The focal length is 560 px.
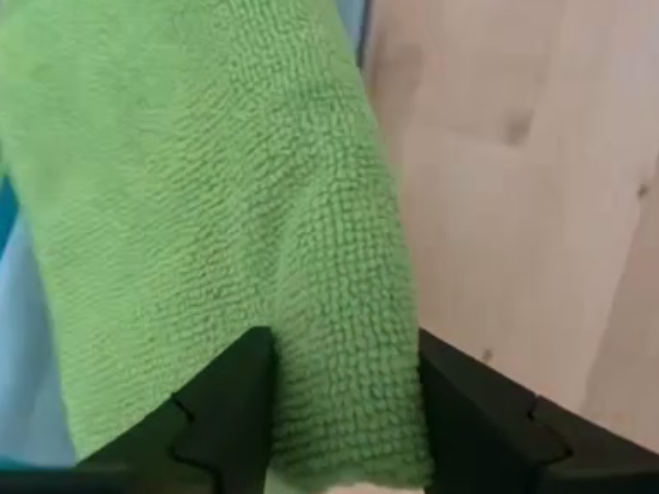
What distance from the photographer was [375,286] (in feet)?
0.317

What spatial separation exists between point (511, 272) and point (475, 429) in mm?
160

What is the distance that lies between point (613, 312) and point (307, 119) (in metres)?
0.161

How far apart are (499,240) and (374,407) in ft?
0.494

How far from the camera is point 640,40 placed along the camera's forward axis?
223mm

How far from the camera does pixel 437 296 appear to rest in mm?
228

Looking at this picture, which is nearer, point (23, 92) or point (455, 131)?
point (23, 92)

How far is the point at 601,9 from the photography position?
226mm

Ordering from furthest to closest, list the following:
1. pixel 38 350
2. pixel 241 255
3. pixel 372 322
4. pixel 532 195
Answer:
pixel 532 195, pixel 38 350, pixel 241 255, pixel 372 322

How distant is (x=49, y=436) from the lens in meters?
0.150

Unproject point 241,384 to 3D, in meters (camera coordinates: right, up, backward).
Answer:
(-0.012, -0.019, -0.077)

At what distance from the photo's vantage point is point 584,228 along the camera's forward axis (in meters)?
0.221

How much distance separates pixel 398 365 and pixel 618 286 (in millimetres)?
159

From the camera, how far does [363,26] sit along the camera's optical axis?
0.241 metres

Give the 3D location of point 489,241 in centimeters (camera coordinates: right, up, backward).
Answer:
(6.3, 0.2, -22.6)

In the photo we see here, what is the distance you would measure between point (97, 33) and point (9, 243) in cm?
6.7

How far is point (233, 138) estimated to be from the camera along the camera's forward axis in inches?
4.70

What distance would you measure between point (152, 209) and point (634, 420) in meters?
0.191

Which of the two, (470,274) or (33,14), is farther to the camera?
(470,274)

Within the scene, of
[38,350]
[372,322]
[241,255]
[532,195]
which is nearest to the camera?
[372,322]

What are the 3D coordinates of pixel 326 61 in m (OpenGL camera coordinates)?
(-0.001, 0.039, -0.117)

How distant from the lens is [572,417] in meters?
0.071

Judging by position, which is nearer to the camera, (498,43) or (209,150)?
(209,150)
